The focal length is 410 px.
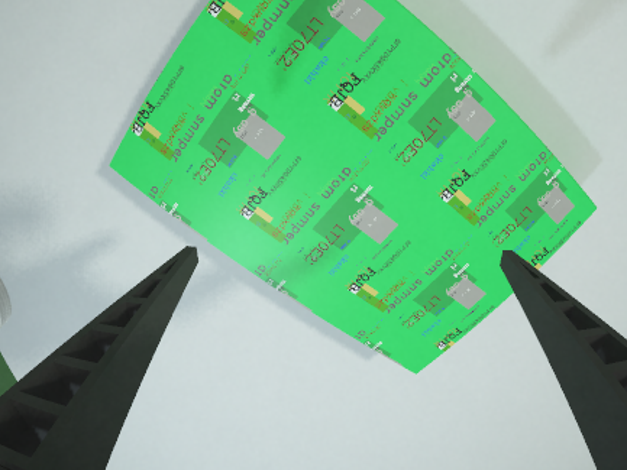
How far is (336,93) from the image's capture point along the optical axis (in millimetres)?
176

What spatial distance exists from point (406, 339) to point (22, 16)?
326mm

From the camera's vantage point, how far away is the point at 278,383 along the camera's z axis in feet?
1.027

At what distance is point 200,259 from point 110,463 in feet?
1.230

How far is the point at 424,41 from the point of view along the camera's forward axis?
0.162 metres

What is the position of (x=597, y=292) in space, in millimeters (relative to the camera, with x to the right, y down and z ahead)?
(216, 51, 257)

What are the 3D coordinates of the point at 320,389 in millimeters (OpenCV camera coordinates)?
(4, 125, 313)

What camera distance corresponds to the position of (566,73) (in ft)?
0.619

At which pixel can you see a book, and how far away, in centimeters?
(346,154), 19.0 centimeters

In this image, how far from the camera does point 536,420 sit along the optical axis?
0.330 meters

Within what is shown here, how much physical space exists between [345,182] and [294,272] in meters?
0.059

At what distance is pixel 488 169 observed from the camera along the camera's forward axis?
18.8 cm

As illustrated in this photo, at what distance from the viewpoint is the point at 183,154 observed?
0.195m

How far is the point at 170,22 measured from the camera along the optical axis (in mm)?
194
